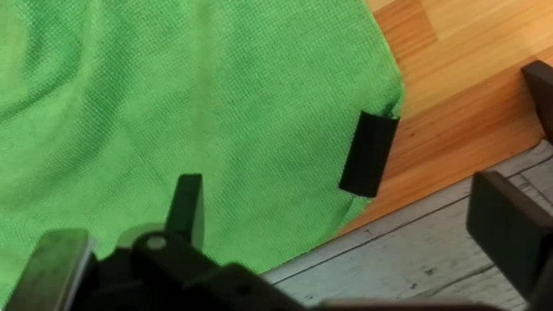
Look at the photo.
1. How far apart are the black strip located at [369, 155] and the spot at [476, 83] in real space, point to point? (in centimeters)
approximately 6.7cm
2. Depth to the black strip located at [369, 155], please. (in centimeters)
approximately 27.8cm
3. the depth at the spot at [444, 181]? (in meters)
approximately 0.291m
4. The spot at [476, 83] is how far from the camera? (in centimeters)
approximately 26.6cm
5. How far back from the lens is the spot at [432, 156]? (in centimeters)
approximately 28.5cm
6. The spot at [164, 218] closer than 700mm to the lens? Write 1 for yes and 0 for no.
1
